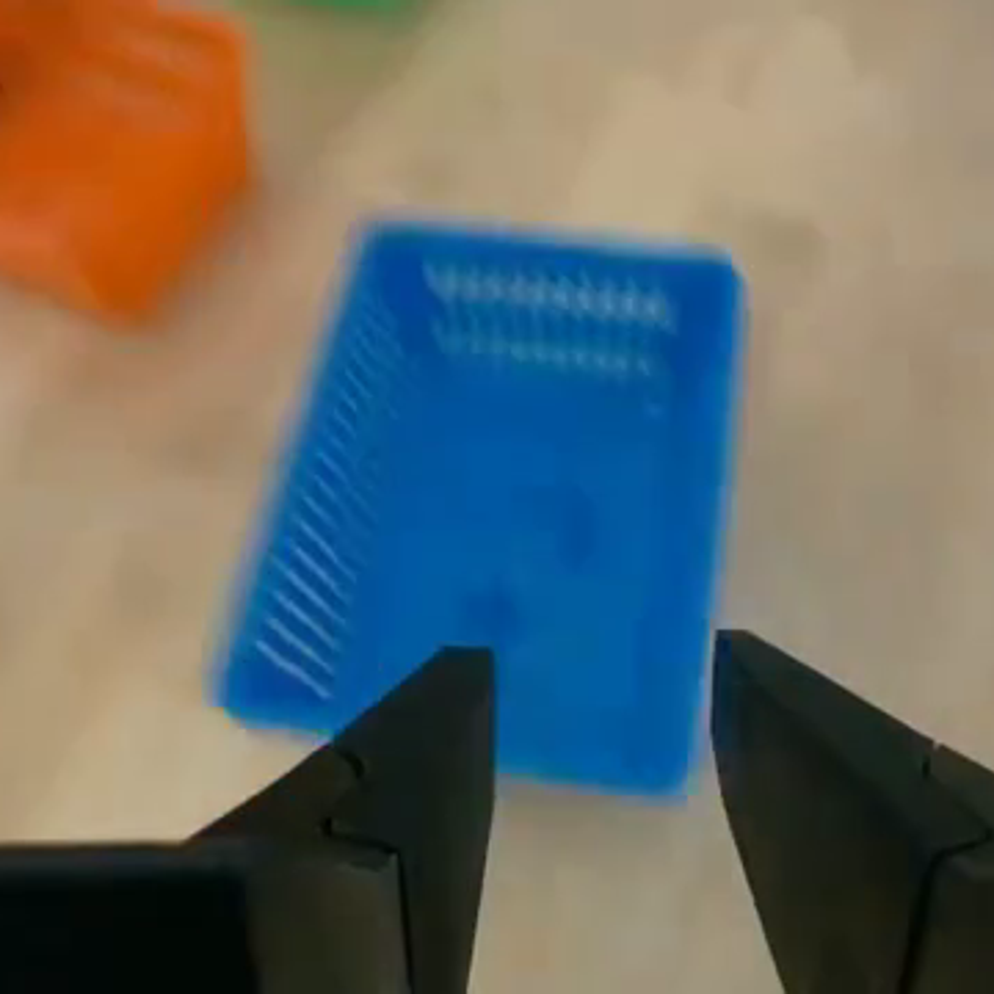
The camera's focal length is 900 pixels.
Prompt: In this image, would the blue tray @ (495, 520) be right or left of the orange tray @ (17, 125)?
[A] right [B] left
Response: A

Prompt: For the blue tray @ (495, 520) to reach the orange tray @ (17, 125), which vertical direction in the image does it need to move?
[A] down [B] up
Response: B

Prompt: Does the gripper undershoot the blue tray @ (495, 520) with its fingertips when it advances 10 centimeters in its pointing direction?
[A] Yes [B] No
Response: A

